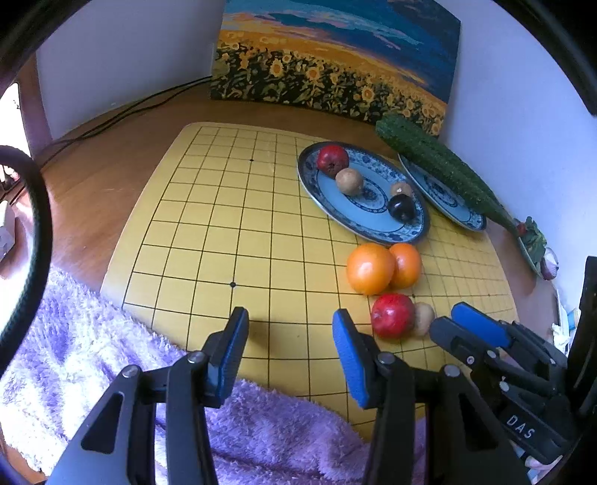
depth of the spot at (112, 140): 8.1 inches
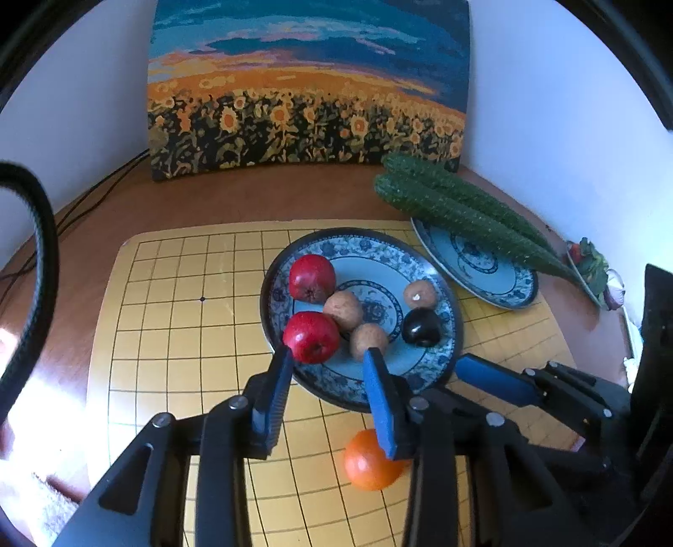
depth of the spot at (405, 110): 12.0 inches
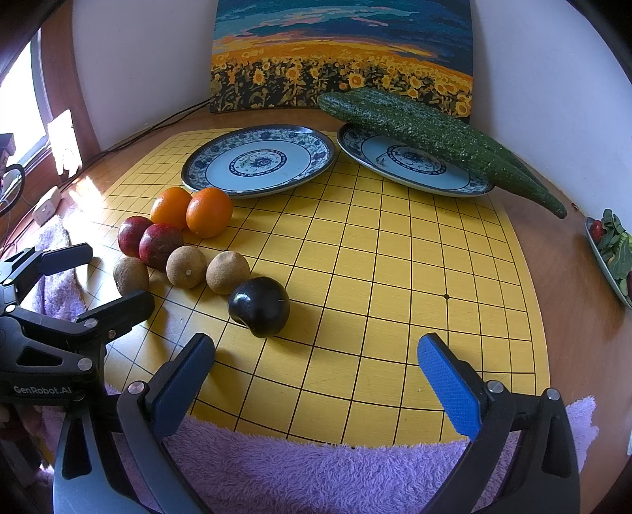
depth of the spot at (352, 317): 4.9 inches
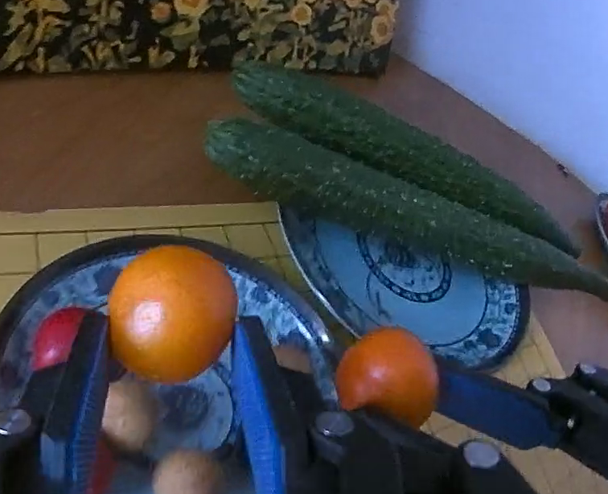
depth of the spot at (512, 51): 18.8 inches
